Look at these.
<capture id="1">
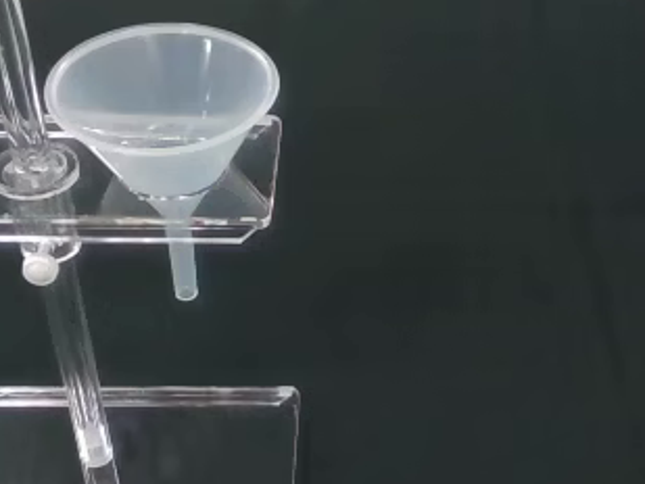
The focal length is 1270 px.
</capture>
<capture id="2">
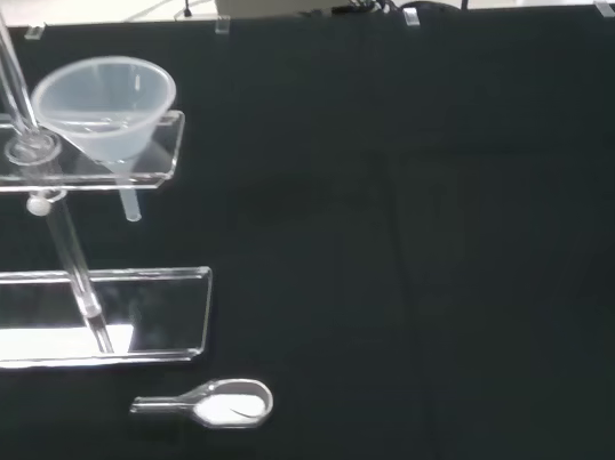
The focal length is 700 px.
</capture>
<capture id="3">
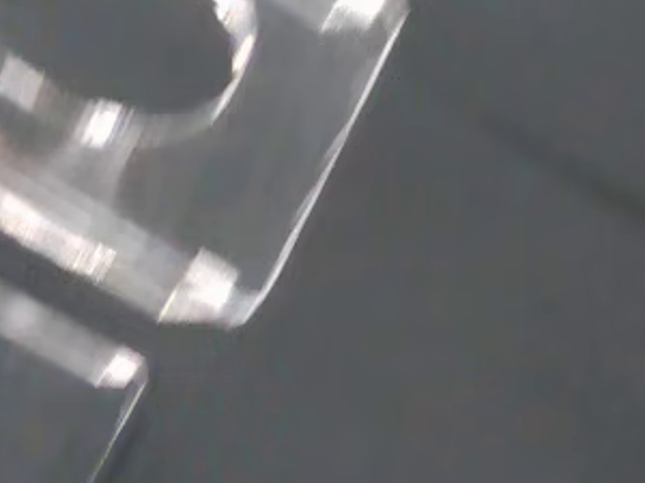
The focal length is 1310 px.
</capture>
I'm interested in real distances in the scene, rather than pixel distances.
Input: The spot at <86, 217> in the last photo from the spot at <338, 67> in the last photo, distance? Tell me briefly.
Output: roughly 5.5 cm
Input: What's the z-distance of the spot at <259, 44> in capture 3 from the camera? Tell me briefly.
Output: The depth is 23.2 cm.
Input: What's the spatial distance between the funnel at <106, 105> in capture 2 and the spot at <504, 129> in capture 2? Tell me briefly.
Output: About 48.5 cm.
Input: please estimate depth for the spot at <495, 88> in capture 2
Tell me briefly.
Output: Around 86.3 cm.
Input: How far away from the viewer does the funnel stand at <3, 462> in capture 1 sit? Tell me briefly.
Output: It's roughly 65.0 cm from the lens.
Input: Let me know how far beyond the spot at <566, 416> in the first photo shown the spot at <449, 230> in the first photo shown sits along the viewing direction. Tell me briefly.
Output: It's 12.4 cm farther away.
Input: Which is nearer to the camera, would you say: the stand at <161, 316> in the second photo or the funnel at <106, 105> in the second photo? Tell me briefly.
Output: The funnel is closest.
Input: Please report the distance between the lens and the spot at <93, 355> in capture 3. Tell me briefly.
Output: Its depth is about 40.2 cm.
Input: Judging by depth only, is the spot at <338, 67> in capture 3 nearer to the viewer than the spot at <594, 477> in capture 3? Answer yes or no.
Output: yes
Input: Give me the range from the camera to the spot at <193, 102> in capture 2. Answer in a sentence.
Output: The camera is 85.1 cm from the spot at <193, 102> in capture 2.
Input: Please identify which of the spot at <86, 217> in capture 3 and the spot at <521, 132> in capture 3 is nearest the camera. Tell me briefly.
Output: The spot at <86, 217> in capture 3, I think.
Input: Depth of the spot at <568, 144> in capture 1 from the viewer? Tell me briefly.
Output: Approximately 85.6 cm.
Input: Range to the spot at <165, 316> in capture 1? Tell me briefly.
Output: 73.5 cm.
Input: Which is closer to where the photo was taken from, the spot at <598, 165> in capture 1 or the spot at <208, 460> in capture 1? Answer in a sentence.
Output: The spot at <208, 460> in capture 1 is closer to the camera.
